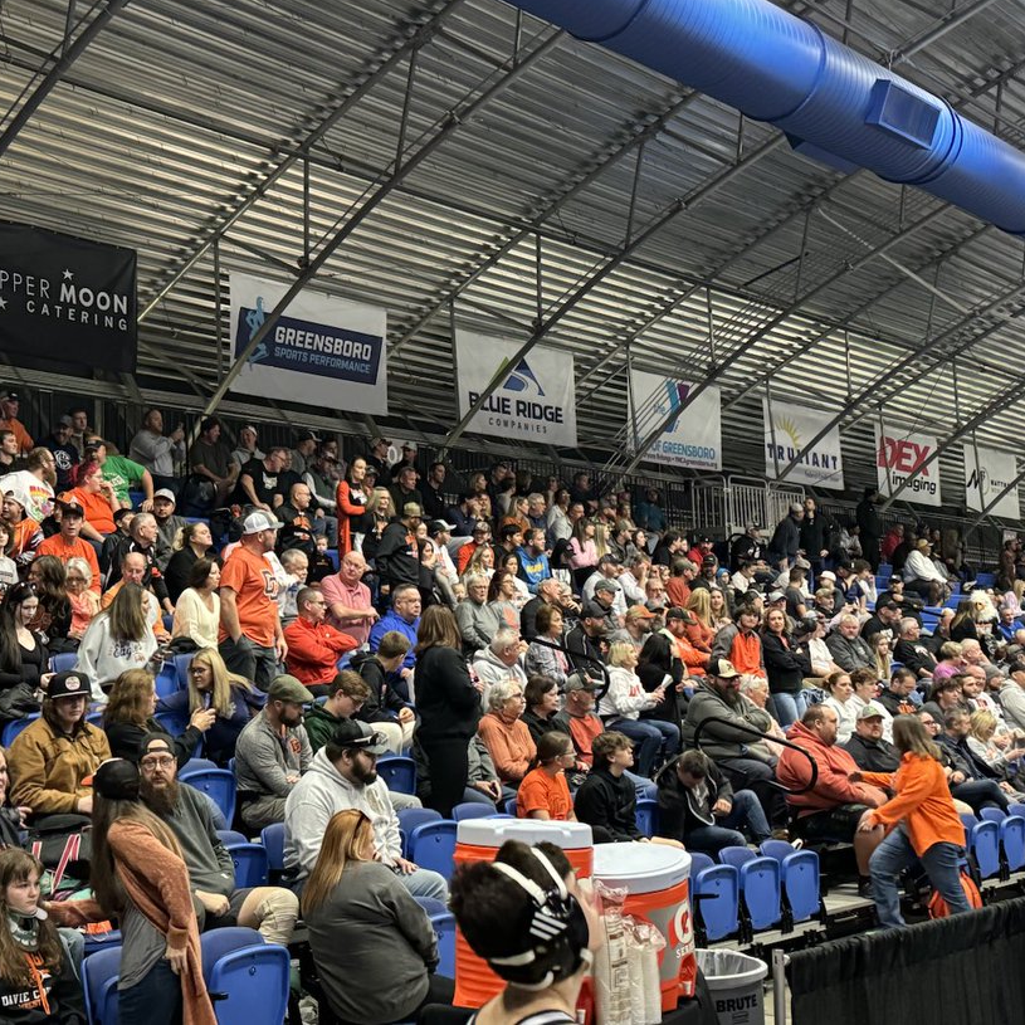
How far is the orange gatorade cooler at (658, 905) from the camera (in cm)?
340.8
